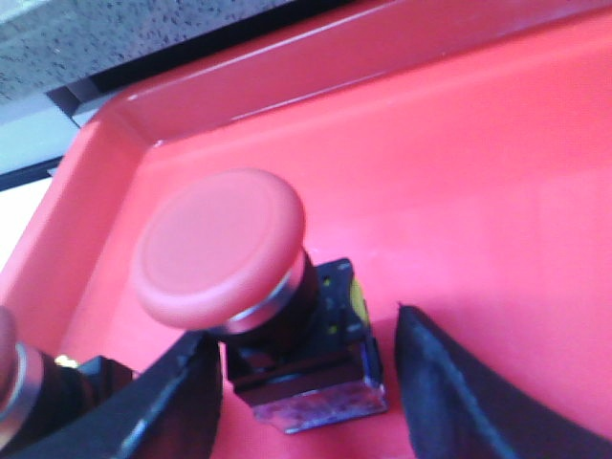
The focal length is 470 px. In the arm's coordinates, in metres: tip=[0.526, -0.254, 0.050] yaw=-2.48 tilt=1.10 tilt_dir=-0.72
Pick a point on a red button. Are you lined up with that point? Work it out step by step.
Red button: at (217, 248)
Where the gripper would land if it went straight down: (314, 347)
Error right in the picture ≈ -0.004 m
Error up in the picture ≈ 0.003 m
Picture right, in the arm's axes = (cos(yaw), sin(yaw)) = (cos(-2.48), sin(-2.48)) = (-0.789, -0.614)
Picture up, in the arm's axes = (-sin(yaw), cos(yaw)) = (0.614, -0.789)
Move = error right · picture right + error up · picture up = -0.004 · (-0.789, -0.614) + 0.003 · (0.614, -0.789) = (0.005, 0.000) m
New position = tip + move = (0.526, -0.254) + (0.005, 0.000) = (0.531, -0.254) m
Length of the move = √(0.005² + 0.000²) = 0.005 m
Lined up (within 0.02 m)? 0.005 < 0.02, so yes
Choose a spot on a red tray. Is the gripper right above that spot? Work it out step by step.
Red tray: at (455, 174)
Where the gripper would land if it went straight down: (314, 347)
Error right in the picture ≈ 0.046 m
Error up in the picture ≈ 0.079 m
Picture right, in the arm's axes = (cos(yaw), sin(yaw)) = (cos(-2.48), sin(-2.48)) = (-0.789, -0.614)
Picture up, in the arm's axes = (-sin(yaw), cos(yaw)) = (0.614, -0.789)
Move = error right · picture right + error up · picture up = 0.046 · (-0.789, -0.614) + 0.079 · (0.614, -0.789) = (0.012, -0.091) m
New position = tip + move = (0.526, -0.254) + (0.012, -0.091) = (0.538, -0.345) m
Length of the move = √(0.012² + (-0.091)²) = 0.092 m
Lined up (within 0.02 m)? 0.092 ≥ 0.02, so no
